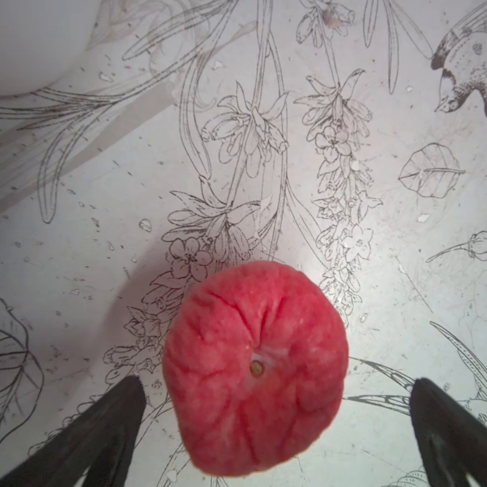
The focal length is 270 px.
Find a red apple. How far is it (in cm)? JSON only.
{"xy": [255, 360], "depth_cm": 9.2}
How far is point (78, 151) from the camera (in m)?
0.130
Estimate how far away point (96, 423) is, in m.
0.073
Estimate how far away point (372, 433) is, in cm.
16.6
